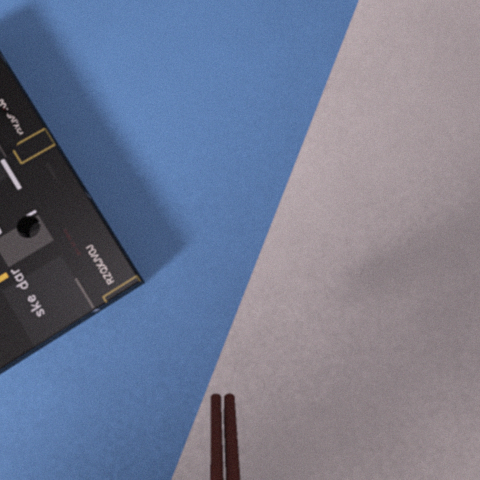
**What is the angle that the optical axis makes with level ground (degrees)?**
approx. 80 degrees

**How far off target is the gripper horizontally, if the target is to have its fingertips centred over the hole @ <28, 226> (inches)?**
approx. 3.7 in

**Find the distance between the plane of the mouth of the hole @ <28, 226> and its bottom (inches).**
approx. 0.5 in

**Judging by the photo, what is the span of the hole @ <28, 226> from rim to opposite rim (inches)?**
approx. 0.3 in

